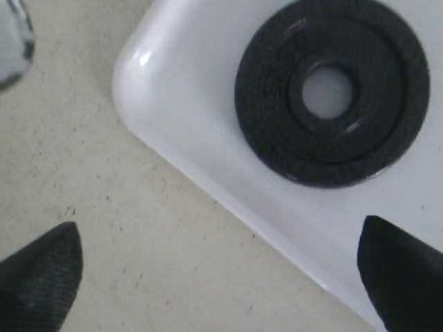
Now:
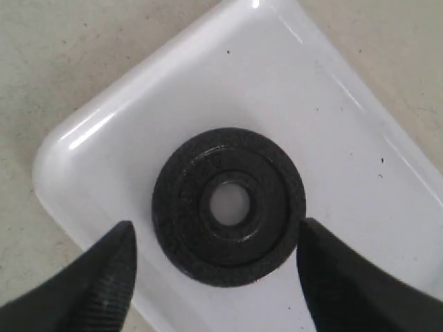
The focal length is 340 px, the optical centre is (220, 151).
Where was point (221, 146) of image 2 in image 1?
[303, 20]
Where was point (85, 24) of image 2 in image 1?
out of view
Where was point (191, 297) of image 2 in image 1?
[300, 204]
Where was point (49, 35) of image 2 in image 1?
out of view
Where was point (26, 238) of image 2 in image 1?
[124, 166]
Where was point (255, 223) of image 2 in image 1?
[362, 107]
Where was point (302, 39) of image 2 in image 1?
out of view
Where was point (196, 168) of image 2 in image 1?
[277, 57]
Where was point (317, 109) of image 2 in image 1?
out of view
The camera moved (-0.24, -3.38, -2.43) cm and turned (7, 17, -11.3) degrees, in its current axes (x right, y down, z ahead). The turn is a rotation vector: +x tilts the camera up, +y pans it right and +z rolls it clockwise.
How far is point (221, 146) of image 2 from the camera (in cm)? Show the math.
Match in image 1: (303, 20)
Lens distortion: small
With the camera's turn undone = (303, 20) rotated by (-7, -17, 11.3) degrees = (218, 77)
Shift in y = 77 - 146 = -69 px
Pixels from centre = 77 - 151 = -74 px
Depth = (focal length * move down - pixels from centre * move ahead) / shift = (340 * (-3.38) - (-74) * (-2.43)) / (-69) = (-1149.2 - 179.82) / (-69) = -1329.02 / (-69) = 19.3 cm
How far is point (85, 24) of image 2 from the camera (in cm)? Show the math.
Match in image 1: out of view, so can't triangulate
Depth: about 20.8 cm
